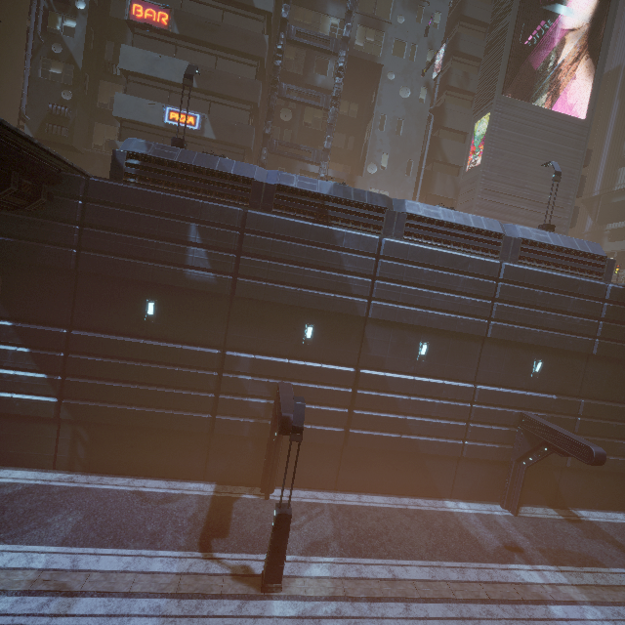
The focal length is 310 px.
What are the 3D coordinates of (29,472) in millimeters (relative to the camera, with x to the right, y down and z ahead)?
(-11386, 6431, 12586)

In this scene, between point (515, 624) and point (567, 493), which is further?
point (567, 493)

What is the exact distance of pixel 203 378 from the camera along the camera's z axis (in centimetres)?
1320

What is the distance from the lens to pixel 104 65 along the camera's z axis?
22.3 m

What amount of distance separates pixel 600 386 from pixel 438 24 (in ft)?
97.0

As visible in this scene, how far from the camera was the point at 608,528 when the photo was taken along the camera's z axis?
15.4m

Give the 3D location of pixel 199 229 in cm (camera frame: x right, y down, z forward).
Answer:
(-457, -334, 1266)

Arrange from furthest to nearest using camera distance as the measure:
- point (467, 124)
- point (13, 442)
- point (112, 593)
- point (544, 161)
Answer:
point (467, 124), point (544, 161), point (13, 442), point (112, 593)

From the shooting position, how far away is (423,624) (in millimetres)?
9172

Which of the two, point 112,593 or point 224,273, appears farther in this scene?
point 224,273

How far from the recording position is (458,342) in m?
14.9

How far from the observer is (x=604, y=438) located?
16.5 meters

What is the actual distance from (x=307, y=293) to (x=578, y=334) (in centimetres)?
1389

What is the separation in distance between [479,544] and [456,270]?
11561mm

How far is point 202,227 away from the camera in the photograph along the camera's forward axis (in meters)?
12.7

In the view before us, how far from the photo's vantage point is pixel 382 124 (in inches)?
1022

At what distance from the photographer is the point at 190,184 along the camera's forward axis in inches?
507

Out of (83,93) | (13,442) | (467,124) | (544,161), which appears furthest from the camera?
(467,124)

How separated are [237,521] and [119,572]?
12.8ft

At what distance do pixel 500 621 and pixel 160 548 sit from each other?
10938mm

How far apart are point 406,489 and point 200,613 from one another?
10233mm

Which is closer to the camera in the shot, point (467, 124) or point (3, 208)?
point (3, 208)

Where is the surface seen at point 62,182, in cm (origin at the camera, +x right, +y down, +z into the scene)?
(-944, -493, 1183)
